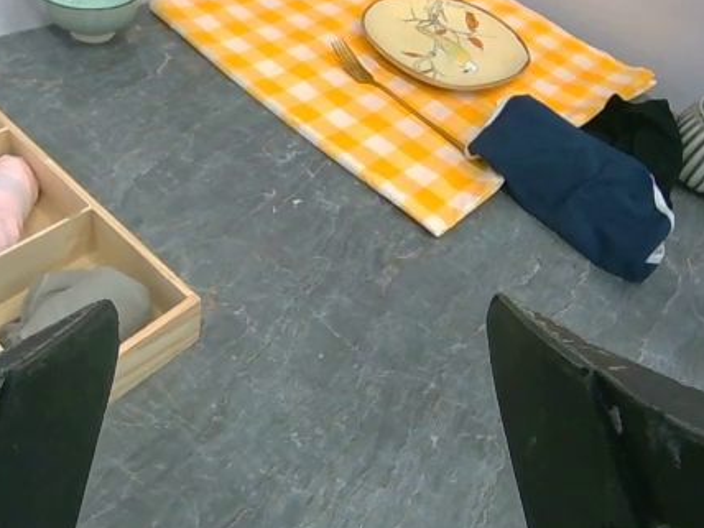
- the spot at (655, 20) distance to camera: 31.9 inches.
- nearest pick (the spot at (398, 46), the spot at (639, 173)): The spot at (639, 173).
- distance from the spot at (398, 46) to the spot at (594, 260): 13.1 inches.
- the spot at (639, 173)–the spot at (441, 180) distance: 7.4 inches.
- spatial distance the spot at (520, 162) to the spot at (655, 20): 14.2 inches.
